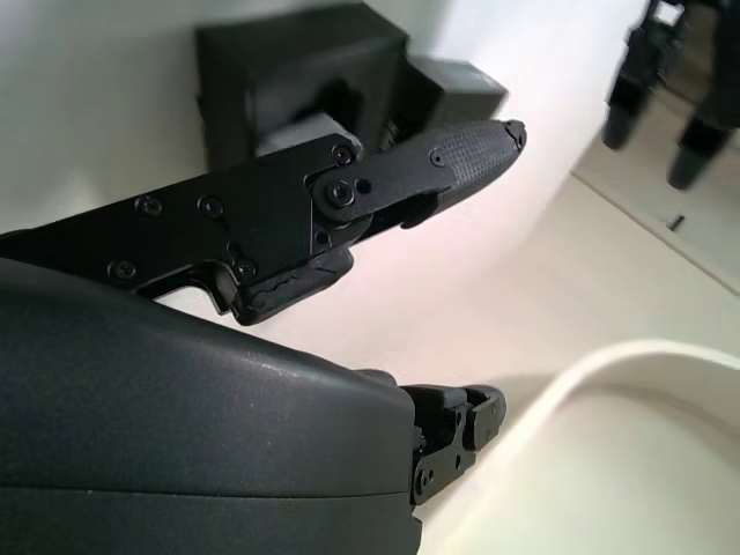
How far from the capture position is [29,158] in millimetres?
170

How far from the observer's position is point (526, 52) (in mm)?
401

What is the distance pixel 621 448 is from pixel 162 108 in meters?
1.02

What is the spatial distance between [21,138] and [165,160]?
0.06 meters

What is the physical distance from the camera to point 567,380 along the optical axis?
3.142ft

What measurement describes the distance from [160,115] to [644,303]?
125.8 cm

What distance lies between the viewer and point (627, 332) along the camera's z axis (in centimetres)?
111.8

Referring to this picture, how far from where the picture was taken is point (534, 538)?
31.15 inches

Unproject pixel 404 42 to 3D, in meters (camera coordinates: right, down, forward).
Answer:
(0.012, -0.111, 0.212)

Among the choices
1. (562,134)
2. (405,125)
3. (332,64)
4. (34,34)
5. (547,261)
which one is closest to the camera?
(34,34)

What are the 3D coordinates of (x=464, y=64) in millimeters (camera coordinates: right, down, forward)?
(61, -155, 326)

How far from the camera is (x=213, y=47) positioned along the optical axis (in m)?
0.17

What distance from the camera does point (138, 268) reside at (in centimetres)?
7.4

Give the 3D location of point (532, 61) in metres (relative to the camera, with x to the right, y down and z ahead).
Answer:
(0.144, -0.203, 0.422)

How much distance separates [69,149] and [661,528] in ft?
3.41

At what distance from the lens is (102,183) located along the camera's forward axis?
0.648ft

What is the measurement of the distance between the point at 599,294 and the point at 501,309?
0.28 metres

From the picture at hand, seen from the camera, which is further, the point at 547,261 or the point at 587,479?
the point at 547,261

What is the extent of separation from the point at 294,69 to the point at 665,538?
1.01 meters

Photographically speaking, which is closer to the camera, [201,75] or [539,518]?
[201,75]

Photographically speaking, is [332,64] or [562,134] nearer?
[332,64]

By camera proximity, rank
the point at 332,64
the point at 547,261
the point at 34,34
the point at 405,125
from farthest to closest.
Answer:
1. the point at 547,261
2. the point at 405,125
3. the point at 332,64
4. the point at 34,34

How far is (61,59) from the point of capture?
155 mm
